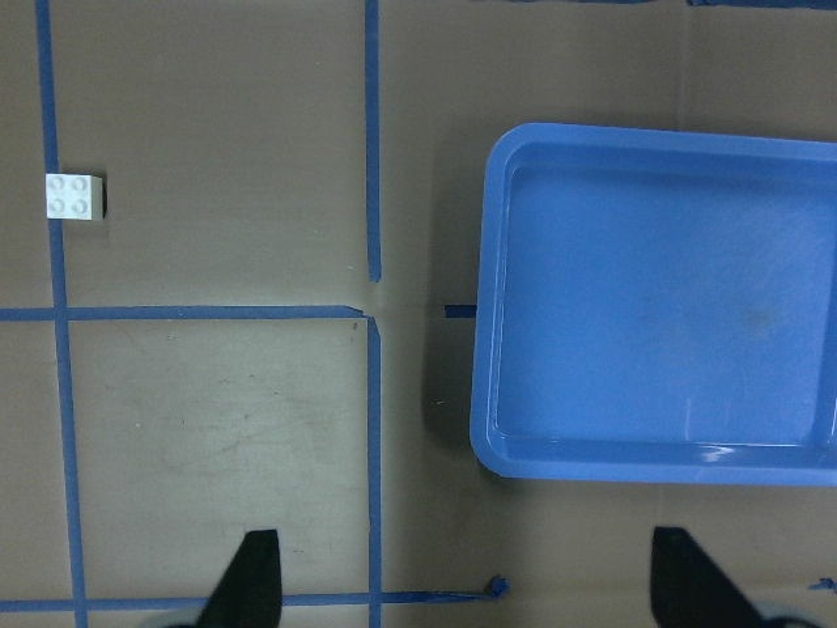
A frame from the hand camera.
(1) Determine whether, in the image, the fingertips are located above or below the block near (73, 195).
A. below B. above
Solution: A. below
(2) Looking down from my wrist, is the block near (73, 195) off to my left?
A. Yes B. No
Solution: A. Yes
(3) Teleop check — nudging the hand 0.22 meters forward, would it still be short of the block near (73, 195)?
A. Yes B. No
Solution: A. Yes
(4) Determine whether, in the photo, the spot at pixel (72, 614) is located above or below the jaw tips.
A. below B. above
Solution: A. below
